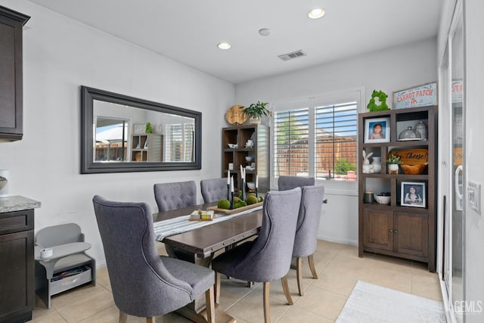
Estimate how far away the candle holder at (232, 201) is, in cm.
255.3
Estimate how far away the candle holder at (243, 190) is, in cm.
284.6
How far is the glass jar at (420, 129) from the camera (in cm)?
305.5
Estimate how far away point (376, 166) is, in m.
3.395
